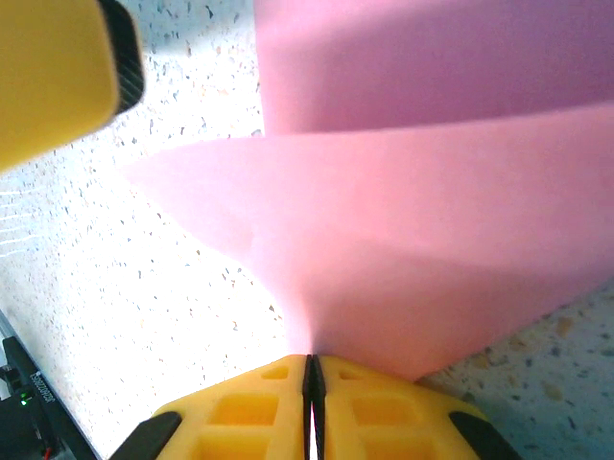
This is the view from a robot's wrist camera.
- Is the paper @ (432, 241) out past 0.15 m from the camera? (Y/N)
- N.
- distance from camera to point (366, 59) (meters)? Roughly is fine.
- 0.07 m.
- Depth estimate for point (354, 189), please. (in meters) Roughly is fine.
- 0.07 m.
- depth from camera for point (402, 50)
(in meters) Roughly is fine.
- 0.06 m.
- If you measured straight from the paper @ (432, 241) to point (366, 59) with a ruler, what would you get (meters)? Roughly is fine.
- 0.03 m.
